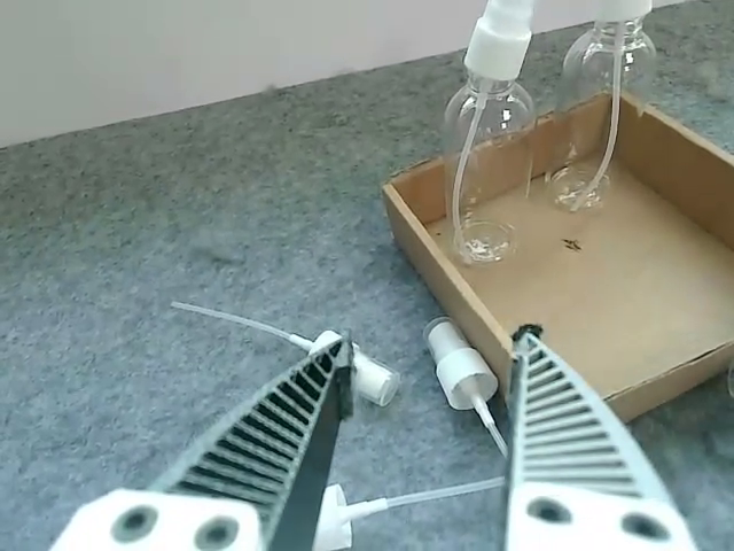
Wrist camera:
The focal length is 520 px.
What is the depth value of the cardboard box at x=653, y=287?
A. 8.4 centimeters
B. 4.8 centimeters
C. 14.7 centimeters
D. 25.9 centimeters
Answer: D
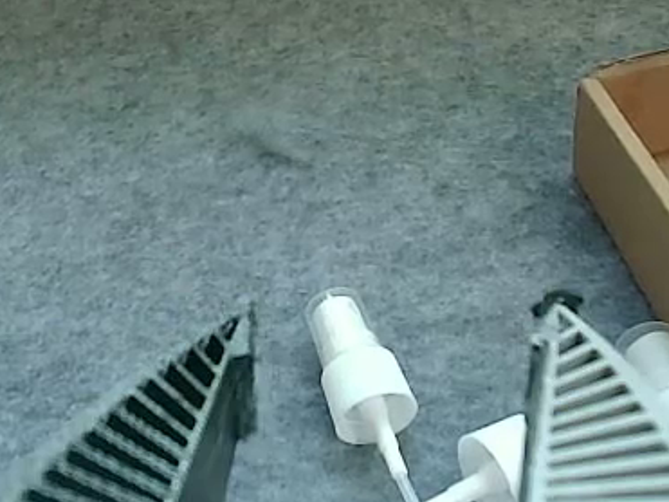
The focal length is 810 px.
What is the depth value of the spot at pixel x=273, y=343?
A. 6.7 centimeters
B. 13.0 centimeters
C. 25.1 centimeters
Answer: C
